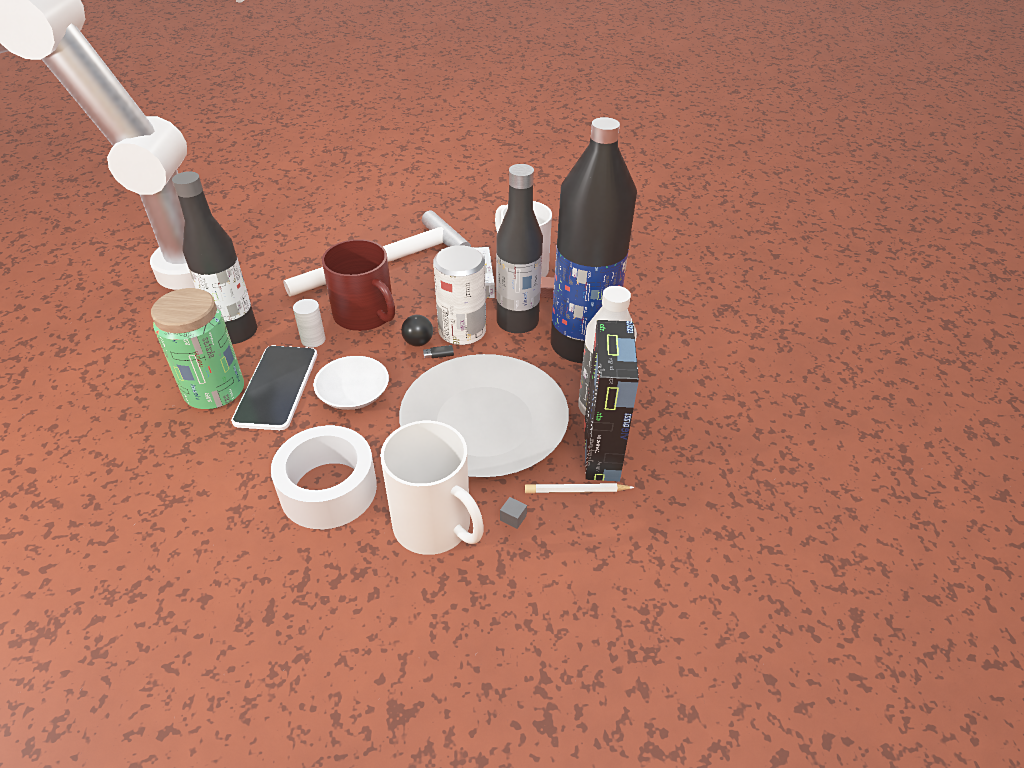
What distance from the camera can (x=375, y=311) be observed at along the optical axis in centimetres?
100.4

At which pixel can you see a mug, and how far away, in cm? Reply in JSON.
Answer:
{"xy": [358, 291], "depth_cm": 97.1}

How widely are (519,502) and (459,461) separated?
0.084 metres

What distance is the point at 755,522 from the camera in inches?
31.34

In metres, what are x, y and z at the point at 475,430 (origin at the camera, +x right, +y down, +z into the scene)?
(-0.044, 0.056, 0.881)

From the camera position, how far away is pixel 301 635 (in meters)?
0.696

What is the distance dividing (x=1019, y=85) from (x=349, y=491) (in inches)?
70.52

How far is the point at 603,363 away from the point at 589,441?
0.356ft

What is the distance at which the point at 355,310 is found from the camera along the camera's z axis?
3.256 ft

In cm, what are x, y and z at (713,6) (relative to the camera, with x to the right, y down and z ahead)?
(56.1, -105.0, 203.9)

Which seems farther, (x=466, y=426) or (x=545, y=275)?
(x=545, y=275)

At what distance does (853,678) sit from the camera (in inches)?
26.50

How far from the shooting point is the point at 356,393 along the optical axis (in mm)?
923

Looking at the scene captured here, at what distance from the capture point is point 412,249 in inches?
44.76

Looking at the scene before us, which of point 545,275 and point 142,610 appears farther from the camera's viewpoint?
point 545,275

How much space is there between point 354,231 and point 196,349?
0.431 meters

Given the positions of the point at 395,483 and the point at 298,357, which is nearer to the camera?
the point at 395,483

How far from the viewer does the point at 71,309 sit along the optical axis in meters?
1.042
